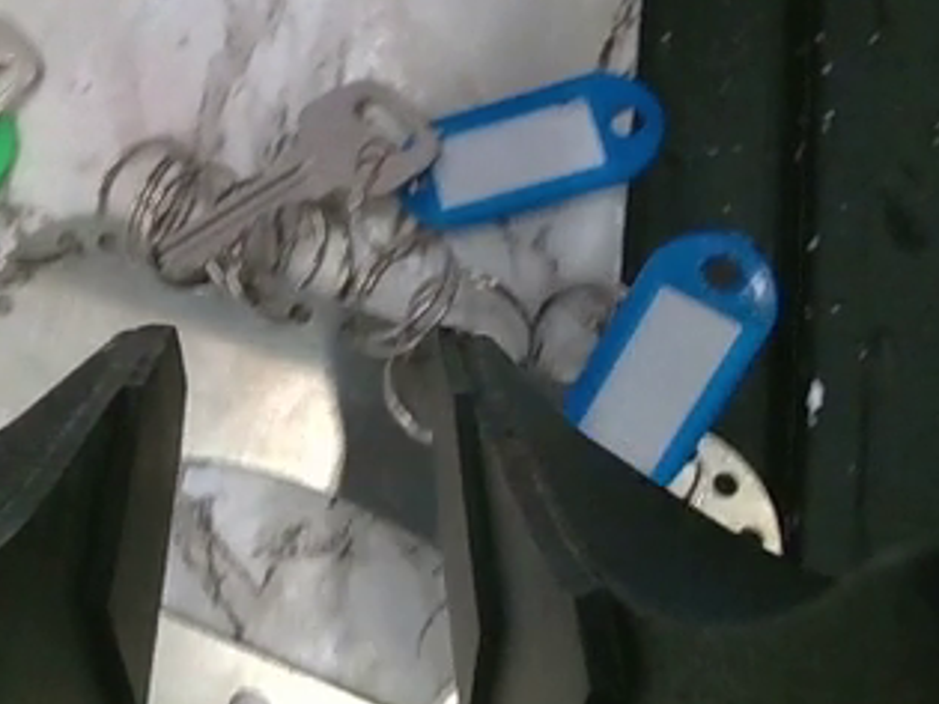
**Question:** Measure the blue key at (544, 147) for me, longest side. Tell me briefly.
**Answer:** End to end, the blue key at (544, 147) spans about 1.9 in.

